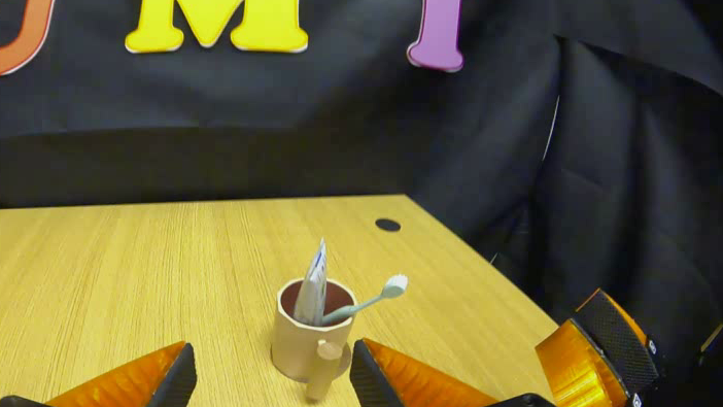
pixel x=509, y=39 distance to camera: 24.1 in.
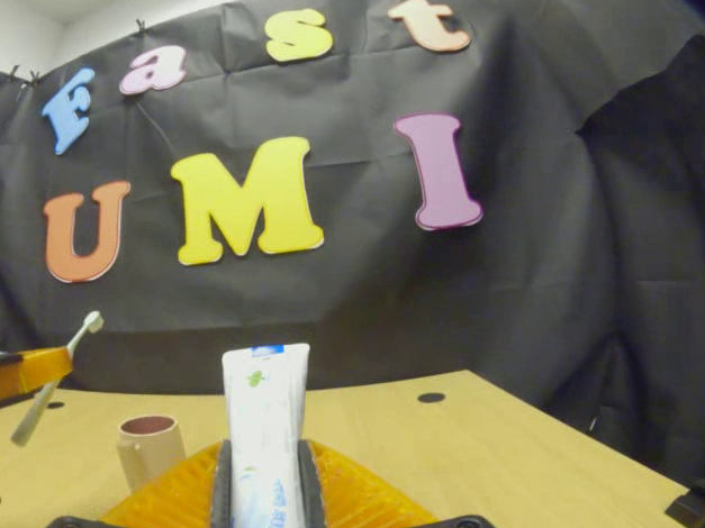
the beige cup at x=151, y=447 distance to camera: 12.4 in.
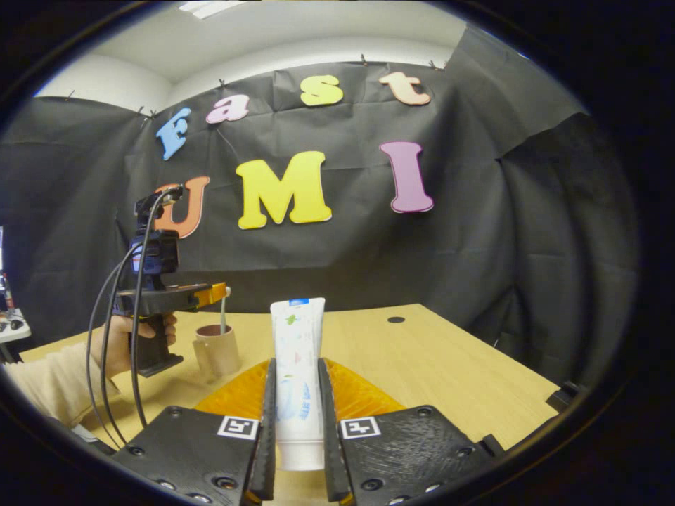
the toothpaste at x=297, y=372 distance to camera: 4.5 in.
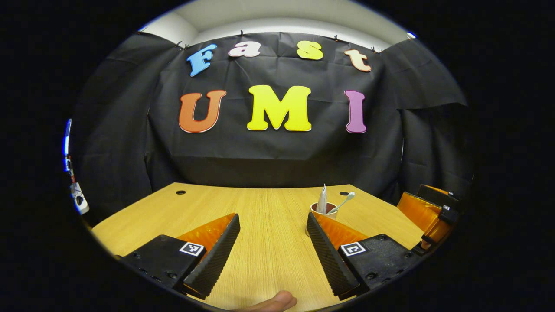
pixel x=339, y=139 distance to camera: 25.2 in.
